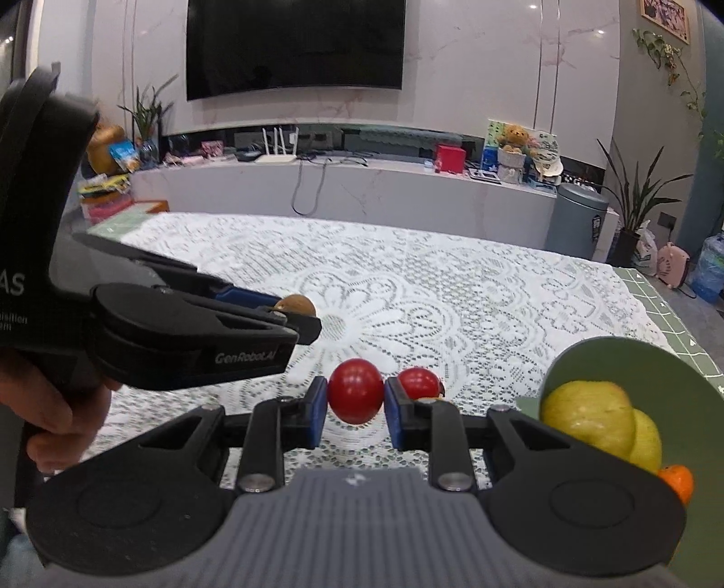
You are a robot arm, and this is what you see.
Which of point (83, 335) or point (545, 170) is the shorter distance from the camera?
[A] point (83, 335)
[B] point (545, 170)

A

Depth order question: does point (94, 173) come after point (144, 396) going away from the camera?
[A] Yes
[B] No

A

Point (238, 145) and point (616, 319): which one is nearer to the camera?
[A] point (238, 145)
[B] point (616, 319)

B

